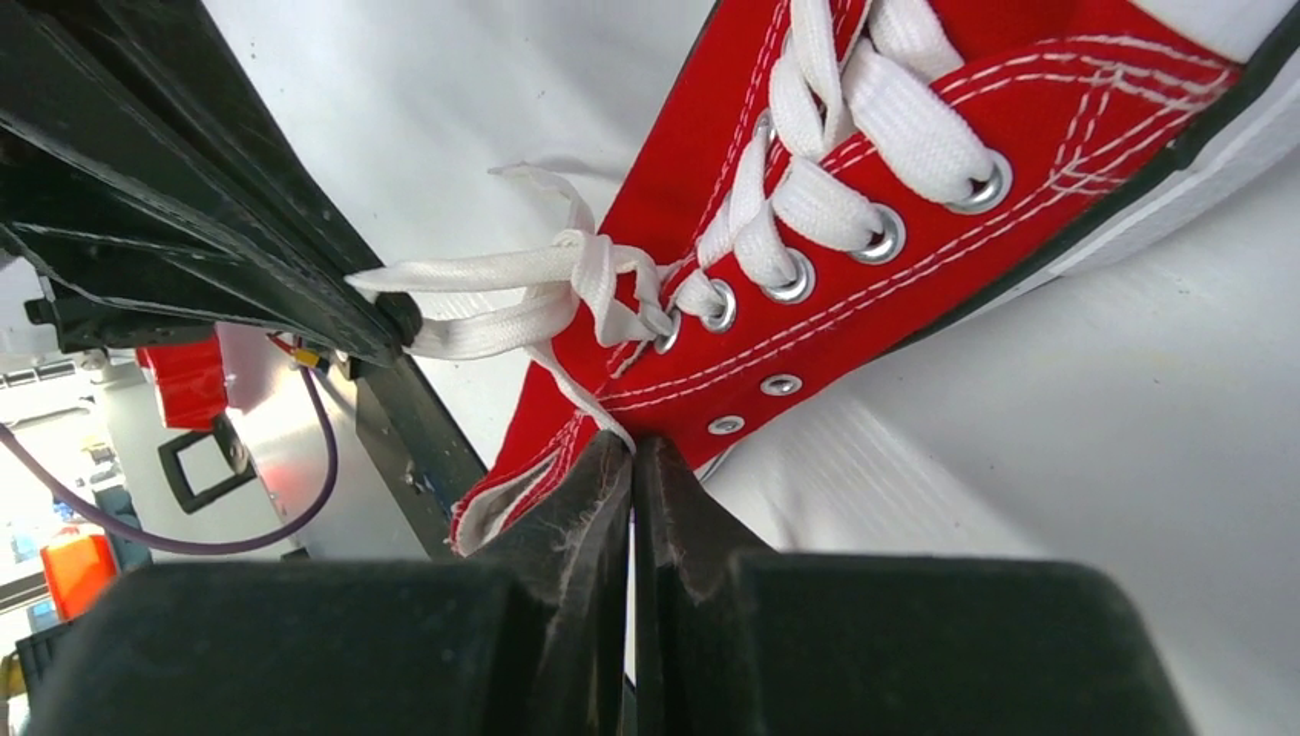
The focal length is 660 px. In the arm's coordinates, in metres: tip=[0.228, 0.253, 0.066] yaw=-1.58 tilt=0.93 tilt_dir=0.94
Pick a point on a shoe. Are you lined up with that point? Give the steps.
Shoe: pixel (914, 154)
Going straight down, the gripper lands at: (633, 446)
Offset right in the picture: about 0.050 m
Offset up in the picture: about 0.066 m
Picture right, in the arm's axes = (cos(yaw), sin(yaw)) = (cos(-1.58), sin(-1.58)) = (-0.009, -1.000)
Picture up, in the arm's axes = (-sin(yaw), cos(yaw)) = (1.000, -0.009)
Move = offset right * picture right + offset up * picture up = 0.050 * (-0.009, -1.000) + 0.066 * (1.000, -0.009) = (0.066, -0.051) m
Goal = tip + move = (0.228, 0.253) + (0.066, -0.051) = (0.294, 0.202) m
Length of the move = sqrt(0.066^2 + (-0.051)^2) = 0.083 m
Lined up (within 0.02 m)? 0.083 >= 0.02, so no
